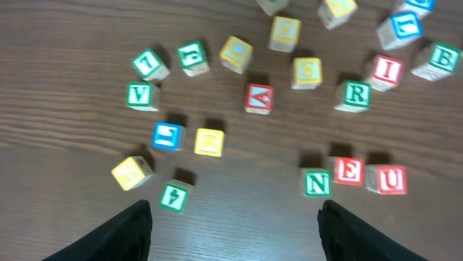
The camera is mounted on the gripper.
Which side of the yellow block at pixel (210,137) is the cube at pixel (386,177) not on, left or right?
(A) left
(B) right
(A) left
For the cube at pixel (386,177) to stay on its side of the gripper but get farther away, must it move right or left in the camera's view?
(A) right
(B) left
(A) right
